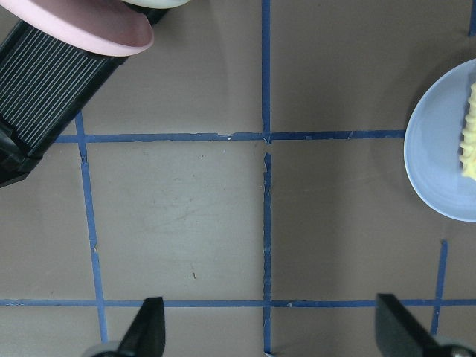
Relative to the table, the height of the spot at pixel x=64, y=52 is 2 cm.
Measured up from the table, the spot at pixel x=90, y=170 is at 0 cm.
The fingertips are 30 cm off the table.
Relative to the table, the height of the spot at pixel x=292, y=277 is 0 cm.
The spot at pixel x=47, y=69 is 2 cm above the table.
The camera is 44 cm above the table.
